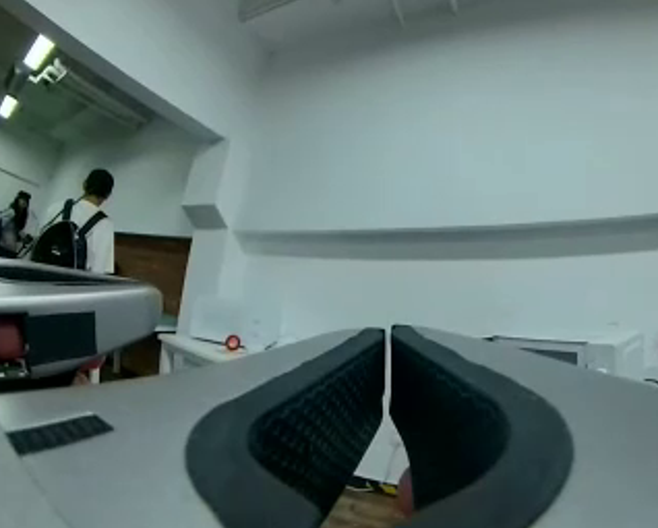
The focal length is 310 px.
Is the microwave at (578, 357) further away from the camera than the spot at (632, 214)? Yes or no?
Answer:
no
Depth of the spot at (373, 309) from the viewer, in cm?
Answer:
182.3cm
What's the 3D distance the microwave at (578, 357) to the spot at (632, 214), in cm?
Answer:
89.2cm
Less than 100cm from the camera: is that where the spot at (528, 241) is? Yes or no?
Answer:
no
